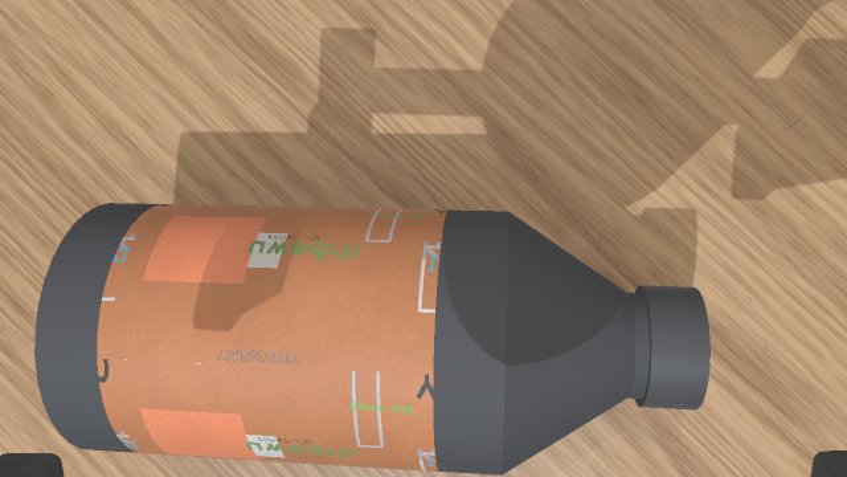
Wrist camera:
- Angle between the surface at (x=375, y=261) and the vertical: 49°
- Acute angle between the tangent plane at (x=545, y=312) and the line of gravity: 51°
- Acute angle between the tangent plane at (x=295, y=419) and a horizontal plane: 27°
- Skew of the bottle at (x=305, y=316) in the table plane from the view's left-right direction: 1°
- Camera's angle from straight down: 7°
